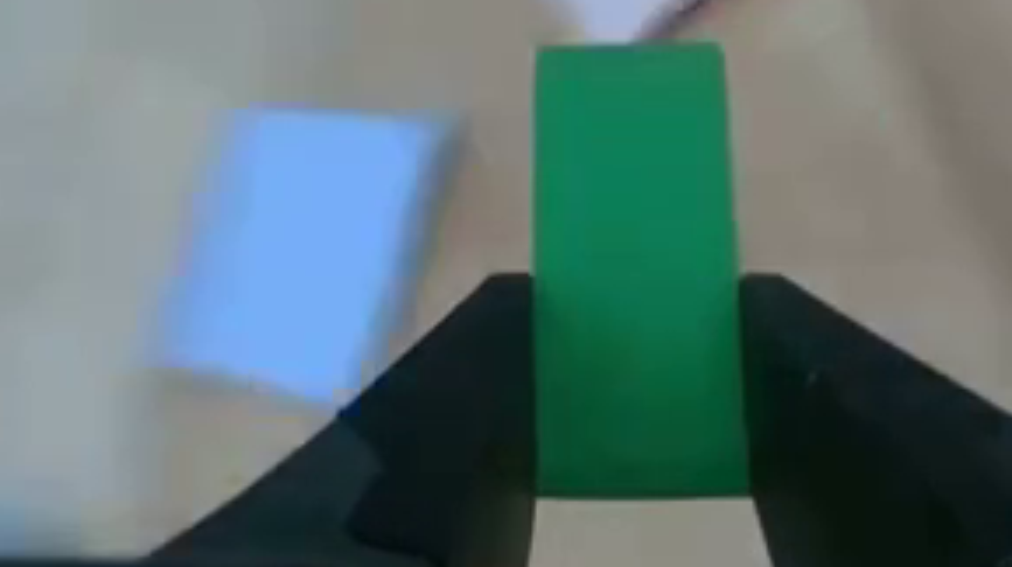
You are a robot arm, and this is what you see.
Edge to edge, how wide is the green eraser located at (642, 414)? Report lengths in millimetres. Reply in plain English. Measured across, the green eraser located at (642, 414) comes to 19 millimetres.
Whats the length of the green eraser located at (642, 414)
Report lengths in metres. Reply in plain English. Lengthwise, the green eraser located at (642, 414) comes in at around 0.044 metres.
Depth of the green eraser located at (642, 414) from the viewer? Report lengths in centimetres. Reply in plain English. Along the camera's viewing axis, the green eraser located at (642, 414) is 10.3 centimetres out.
